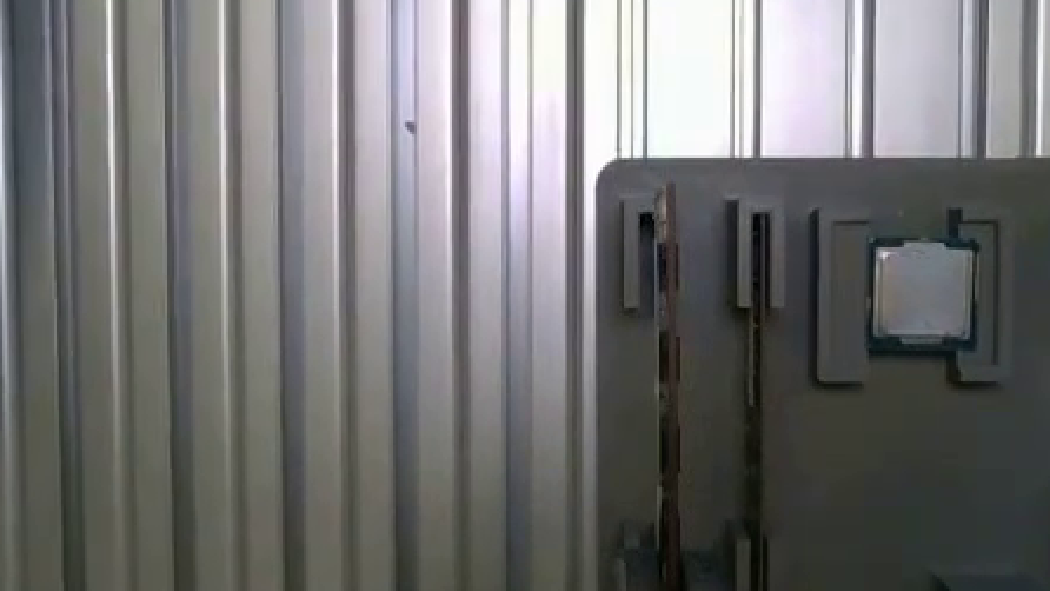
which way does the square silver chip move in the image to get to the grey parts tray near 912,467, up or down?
Down
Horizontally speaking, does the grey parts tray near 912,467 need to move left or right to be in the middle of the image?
Left
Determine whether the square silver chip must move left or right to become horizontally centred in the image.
Left
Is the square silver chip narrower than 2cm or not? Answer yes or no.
No
